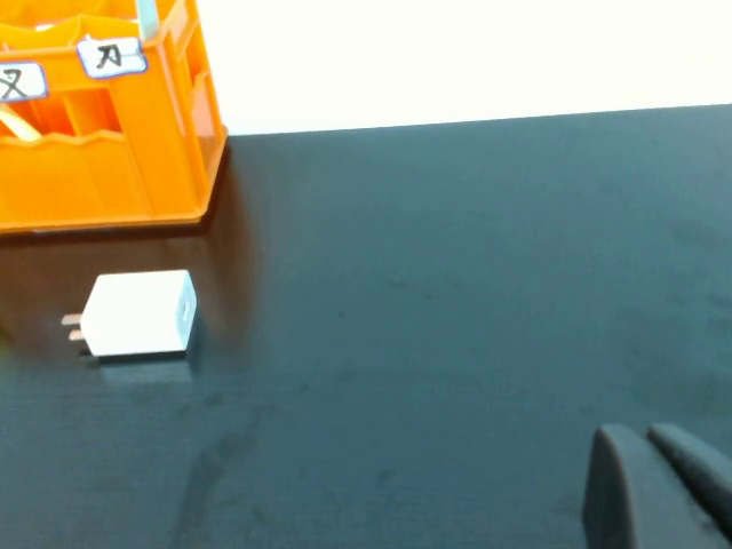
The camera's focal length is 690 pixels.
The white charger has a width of 69 millimeters.
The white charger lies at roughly 404 millimeters from the camera.
